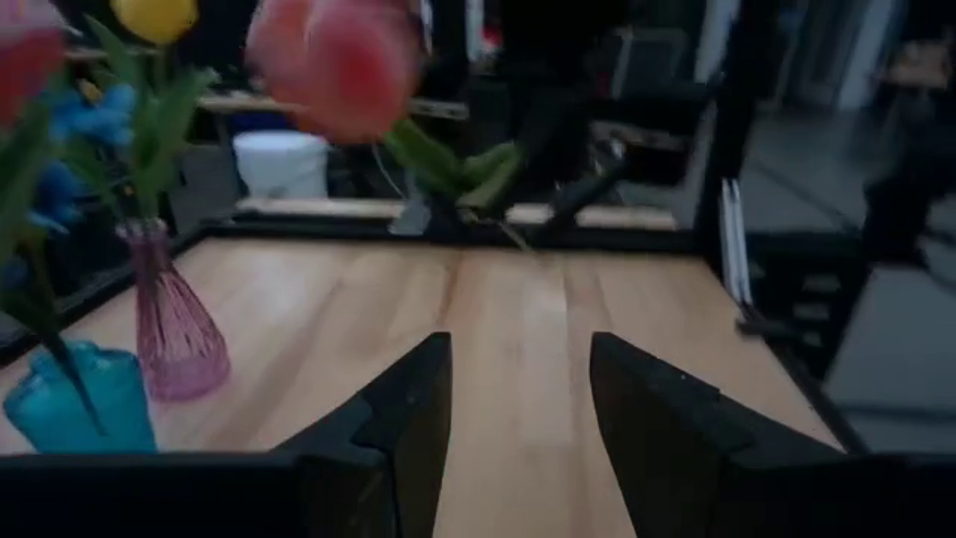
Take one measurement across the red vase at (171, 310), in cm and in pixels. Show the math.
True span: about 15.4 cm
Edges: (148, 222), (194, 397)
Apparent span = sqrt((194 - 148)^2 + (397 - 222)^2) = 181 px
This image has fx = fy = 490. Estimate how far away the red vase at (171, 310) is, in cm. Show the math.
Depth = focal length * true span / apparent span = 490 * 15.4 / 181 = 41.7 cm
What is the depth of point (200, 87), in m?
0.34
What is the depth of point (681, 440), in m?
0.07
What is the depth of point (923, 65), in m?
4.07
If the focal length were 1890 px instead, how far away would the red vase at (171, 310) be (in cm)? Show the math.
Depth = focal length * true span / apparent span = 1890 * 15.4 / 181 = 160.8 cm
